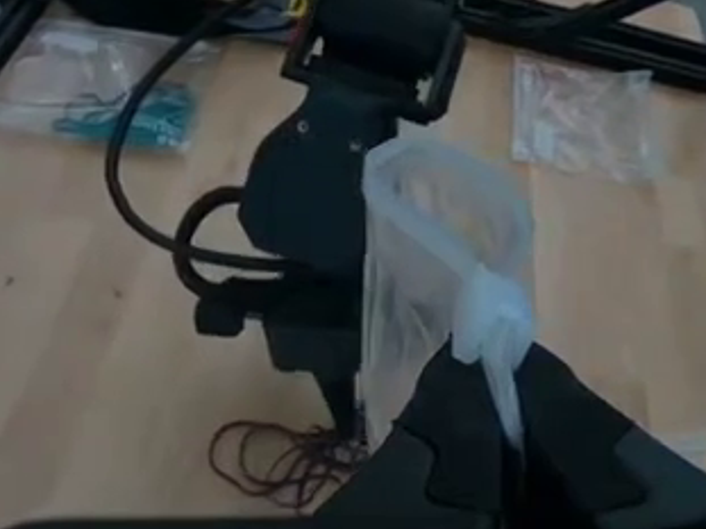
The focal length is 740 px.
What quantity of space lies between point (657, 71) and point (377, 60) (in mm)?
560

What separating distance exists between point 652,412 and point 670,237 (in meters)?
0.191

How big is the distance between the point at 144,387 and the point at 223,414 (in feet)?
0.179

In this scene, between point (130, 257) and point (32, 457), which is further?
point (130, 257)

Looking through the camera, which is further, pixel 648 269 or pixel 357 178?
pixel 648 269

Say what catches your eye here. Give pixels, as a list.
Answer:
- clear plastic bag [439, 262]

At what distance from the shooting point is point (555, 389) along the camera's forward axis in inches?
3.27

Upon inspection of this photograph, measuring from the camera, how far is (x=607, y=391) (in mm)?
546

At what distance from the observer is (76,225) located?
0.561 meters

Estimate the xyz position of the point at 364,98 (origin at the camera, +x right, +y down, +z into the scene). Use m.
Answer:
(0.006, -0.073, 0.320)

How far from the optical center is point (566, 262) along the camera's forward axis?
61.8 centimetres

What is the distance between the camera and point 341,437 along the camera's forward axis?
19.41 inches

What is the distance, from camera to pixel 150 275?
54.7 cm

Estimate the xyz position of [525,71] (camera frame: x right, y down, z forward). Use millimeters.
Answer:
(186, -208, 769)

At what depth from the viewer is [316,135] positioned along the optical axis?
0.318 meters

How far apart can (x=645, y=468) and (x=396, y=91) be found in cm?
30.8

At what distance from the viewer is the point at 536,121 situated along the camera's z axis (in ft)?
2.369

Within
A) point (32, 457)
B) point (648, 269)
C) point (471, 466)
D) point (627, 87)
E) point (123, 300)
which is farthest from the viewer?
point (627, 87)
